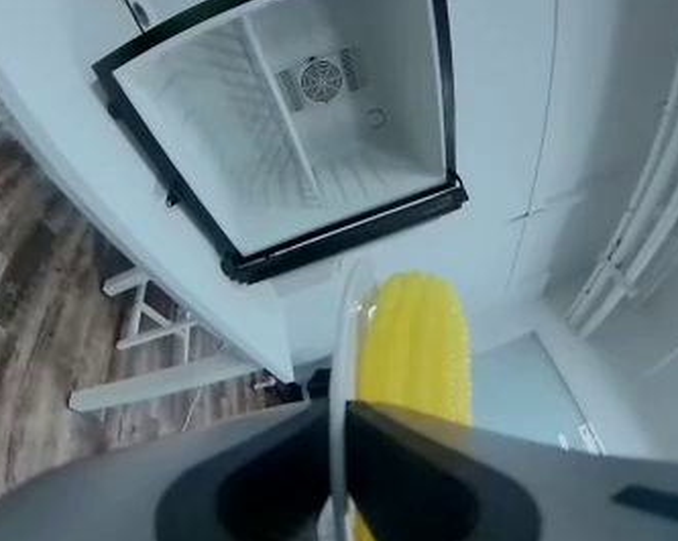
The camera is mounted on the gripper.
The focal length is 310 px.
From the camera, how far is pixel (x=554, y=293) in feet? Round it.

9 feet

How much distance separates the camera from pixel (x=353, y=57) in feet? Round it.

2 feet

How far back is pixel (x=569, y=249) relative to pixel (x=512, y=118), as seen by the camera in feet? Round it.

3 feet

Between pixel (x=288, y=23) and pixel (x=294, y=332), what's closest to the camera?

Pixel (x=288, y=23)

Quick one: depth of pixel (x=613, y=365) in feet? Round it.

7 feet

